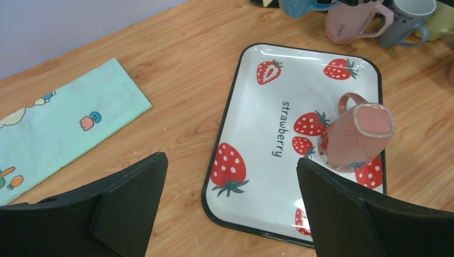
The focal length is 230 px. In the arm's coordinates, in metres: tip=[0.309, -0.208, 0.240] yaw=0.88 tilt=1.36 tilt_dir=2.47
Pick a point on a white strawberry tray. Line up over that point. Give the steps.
White strawberry tray: at (289, 87)
Going straight down, the gripper lands at: (240, 213)
Offset right in the picture ≈ 0.093 m
Offset up in the picture ≈ 0.227 m
Picture right, in the arm's axes = (cos(yaw), sin(yaw)) = (cos(0.88), sin(0.88)) = (0.637, 0.771)
Picture up, in the arm's axes = (-sin(yaw), cos(yaw)) = (-0.771, 0.637)
Move = offset right × picture right + offset up × picture up = 0.093 × (0.637, 0.771) + 0.227 × (-0.771, 0.637) = (-0.116, 0.216) m
Goal = tip + move = (0.309, -0.208) + (-0.116, 0.216) = (0.193, 0.008) m
Distance to move = √((-0.116)² + 0.216²) = 0.245 m
Lined up already (within 0.02 m)? 0.245 ≥ 0.02, so no
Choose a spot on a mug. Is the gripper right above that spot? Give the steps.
Mug: at (354, 139)
Going straight down, the gripper lands at: (240, 213)
Offset right in the picture ≈ 0.148 m
Offset up in the picture ≈ 0.078 m
Picture right, in the arm's axes = (cos(yaw), sin(yaw)) = (cos(0.88), sin(0.88)) = (0.637, 0.771)
Picture up, in the arm's axes = (-sin(yaw), cos(yaw)) = (-0.771, 0.637)
Move = offset right × picture right + offset up × picture up = 0.148 × (0.637, 0.771) + 0.078 × (-0.771, 0.637) = (0.034, 0.164) m
Goal = tip + move = (0.309, -0.208) + (0.034, 0.164) = (0.343, -0.044) m
Distance to move = √(0.034² + 0.164²) = 0.167 m
Lined up (within 0.02 m)? 0.167 ≥ 0.02, so no
